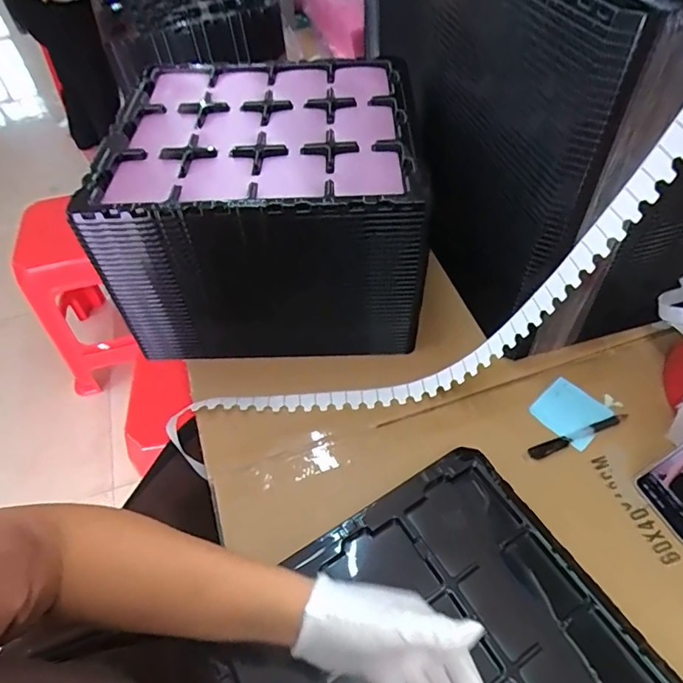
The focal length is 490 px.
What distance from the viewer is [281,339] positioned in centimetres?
64.5

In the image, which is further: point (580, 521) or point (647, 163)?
point (580, 521)

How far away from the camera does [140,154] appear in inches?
20.93

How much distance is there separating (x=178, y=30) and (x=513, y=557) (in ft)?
3.44

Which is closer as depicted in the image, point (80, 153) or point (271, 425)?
point (271, 425)

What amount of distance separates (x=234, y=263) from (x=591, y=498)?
1.584 ft

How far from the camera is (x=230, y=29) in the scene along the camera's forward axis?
1.03 m

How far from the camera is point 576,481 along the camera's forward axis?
0.56 metres

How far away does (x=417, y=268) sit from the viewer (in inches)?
21.76

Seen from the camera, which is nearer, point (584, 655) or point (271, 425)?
point (584, 655)

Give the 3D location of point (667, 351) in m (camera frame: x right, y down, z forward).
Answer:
(0.437, 0.013, 0.657)

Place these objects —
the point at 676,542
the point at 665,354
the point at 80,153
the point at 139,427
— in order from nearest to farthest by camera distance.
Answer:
the point at 676,542 → the point at 665,354 → the point at 139,427 → the point at 80,153

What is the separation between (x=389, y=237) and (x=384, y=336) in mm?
162

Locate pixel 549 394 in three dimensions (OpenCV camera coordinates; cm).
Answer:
(26.0, 6.7, 61.4)

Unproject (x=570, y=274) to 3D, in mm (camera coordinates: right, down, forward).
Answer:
(219, -65, 469)

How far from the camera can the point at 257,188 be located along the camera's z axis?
0.52m

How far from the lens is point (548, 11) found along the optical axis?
0.41 meters

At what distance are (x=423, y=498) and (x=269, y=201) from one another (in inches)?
13.77

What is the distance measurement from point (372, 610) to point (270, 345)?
1.248 ft

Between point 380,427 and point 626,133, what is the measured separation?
0.39 meters

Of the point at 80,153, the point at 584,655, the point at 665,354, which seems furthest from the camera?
the point at 80,153

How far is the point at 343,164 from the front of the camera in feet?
1.80

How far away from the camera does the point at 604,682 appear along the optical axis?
423 mm
